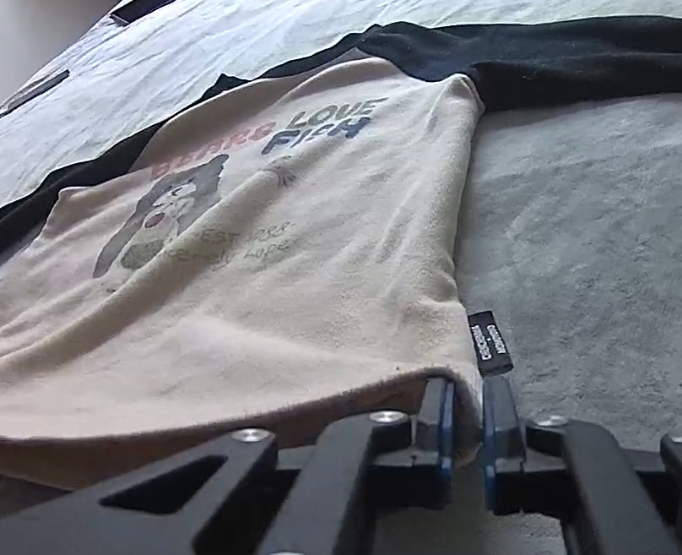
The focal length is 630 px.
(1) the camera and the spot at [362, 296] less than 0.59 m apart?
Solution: yes
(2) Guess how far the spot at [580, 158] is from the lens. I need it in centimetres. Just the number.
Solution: 30.2
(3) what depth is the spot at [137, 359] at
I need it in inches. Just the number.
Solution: 10.8
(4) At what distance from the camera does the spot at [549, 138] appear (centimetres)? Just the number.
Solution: 32.5
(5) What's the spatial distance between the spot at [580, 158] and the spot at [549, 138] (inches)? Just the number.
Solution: 1.2
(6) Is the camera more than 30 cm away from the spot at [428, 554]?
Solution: no
